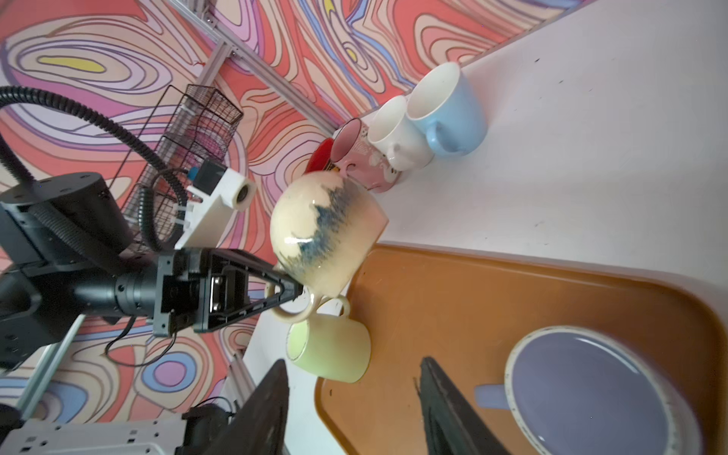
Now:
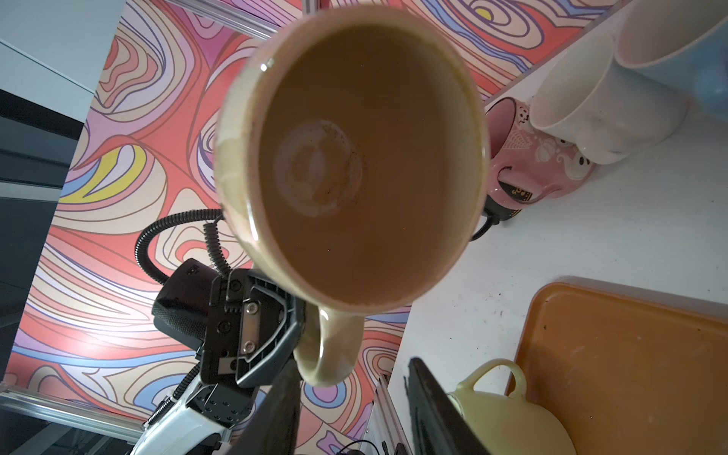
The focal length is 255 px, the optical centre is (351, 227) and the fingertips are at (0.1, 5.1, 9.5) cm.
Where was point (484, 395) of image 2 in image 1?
[324, 315]
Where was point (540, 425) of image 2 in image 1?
[354, 332]
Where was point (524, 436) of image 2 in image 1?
[344, 335]
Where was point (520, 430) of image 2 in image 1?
[343, 336]
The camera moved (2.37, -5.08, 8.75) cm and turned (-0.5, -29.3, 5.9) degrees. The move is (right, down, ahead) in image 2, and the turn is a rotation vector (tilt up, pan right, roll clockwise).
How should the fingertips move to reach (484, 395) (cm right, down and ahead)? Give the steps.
Match in image 1: (324, 315)
Lens distortion: small
Corrected for the turn = (324, 315) rotated by (0.5, 29.3, -5.9) degrees = (471, 316)
Disparity in y = 316 - 395 = -79 px
Pixels from centre = 316 - 227 = 89 px
Depth = (focal length * move down - pixels from centre * move ahead) / disparity = (255 * (-5.08) - 89 * 8.75) / (-79) = (-1295.4 - 778.75) / (-79) = -2074.15 / (-79) = 26.3 cm
Right of the camera ≈ 13.8 cm
Down from the camera ≈ 16.2 cm
From the fingertips = (right, down, depth) - fingertips = (13.8, 16.2, 26.3) - (0.1, 5.1, 9.5) = (13.7, 11.1, 16.8) cm
Would the fingertips close on that exact spot? no
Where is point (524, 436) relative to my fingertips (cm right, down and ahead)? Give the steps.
Match in image 1: (344, 335)
Lens distortion: small
Corrected for the turn = (344, 335) rotated by (0.5, 29.3, -5.9) degrees = (498, 340)
Disparity in y = 340 - 436 = -96 px
Pixels from centre = 340 - 227 = 113 px
Depth = (focal length * move down - pixels from centre * move ahead) / disparity = (255 * (-5.08) - 113 * 8.75) / (-96) = (-1295.4 - 988.75) / (-96) = -2284.15 / (-96) = 23.8 cm
Right of the camera ≈ 16.2 cm
Down from the camera ≈ 18.3 cm
From the fingertips = (right, down, depth) - fingertips = (16.2, 18.3, 23.8) - (0.1, 5.1, 9.5) = (16.1, 13.2, 14.3) cm
Would the fingertips close on that exact spot? no
